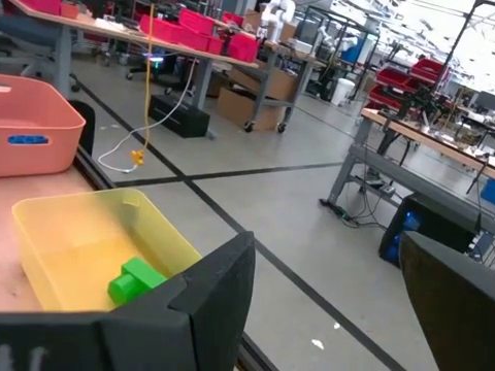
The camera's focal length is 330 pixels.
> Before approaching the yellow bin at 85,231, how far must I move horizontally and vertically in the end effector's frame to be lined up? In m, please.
The gripper should go 0.250 m left and 0.123 m down.
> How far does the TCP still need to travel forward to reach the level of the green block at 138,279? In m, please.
About 0.181 m, forward only.
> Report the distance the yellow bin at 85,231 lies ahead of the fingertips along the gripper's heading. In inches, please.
9.4 in in the pointing direction.
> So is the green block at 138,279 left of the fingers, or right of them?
The answer is left.
